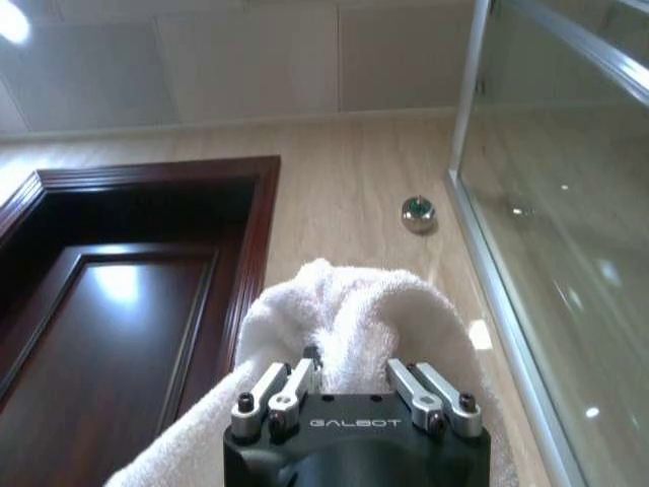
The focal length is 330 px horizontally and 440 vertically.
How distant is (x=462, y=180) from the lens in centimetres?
96.0

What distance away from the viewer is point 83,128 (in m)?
1.276

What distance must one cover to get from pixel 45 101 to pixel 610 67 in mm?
1664

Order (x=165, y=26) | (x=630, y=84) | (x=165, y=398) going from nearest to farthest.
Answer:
(x=630, y=84)
(x=165, y=398)
(x=165, y=26)

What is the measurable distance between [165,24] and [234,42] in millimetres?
229

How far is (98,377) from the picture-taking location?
0.788m

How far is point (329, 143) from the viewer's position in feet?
3.801

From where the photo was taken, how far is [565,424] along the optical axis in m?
0.554

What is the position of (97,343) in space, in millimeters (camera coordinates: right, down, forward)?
(-600, 183, 847)

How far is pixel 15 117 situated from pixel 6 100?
0.046 m

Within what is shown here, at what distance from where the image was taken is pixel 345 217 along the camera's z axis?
0.925 meters

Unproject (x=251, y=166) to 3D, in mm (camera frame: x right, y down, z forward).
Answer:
(-249, -199, 1064)

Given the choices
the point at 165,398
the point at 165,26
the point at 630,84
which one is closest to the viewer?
the point at 630,84

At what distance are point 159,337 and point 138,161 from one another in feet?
1.831

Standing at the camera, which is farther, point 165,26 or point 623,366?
point 165,26

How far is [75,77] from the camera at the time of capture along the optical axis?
118.6cm

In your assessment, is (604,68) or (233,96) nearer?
(604,68)

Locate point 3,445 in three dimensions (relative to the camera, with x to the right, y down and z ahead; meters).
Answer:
(-0.705, 0.319, 0.712)

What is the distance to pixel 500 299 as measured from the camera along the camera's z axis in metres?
0.707

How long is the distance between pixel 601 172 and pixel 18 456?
3.876ft

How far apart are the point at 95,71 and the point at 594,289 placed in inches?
59.79

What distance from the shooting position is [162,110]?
4.073 ft

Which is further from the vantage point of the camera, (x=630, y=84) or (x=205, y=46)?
(x=205, y=46)
